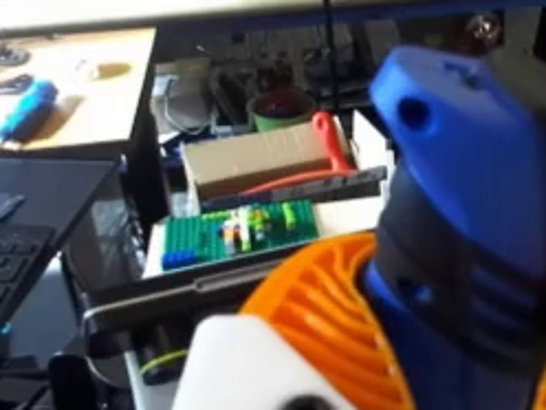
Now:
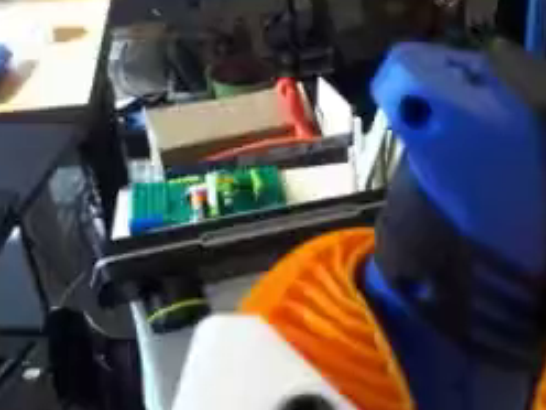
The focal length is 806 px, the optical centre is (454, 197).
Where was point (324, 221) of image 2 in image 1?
hidden
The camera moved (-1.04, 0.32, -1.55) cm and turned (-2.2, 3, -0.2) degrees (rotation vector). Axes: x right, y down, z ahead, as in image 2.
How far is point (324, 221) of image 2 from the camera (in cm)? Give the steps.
Same point in image 1: hidden, so can't triangulate
Estimated depth ≈ 63.7 cm
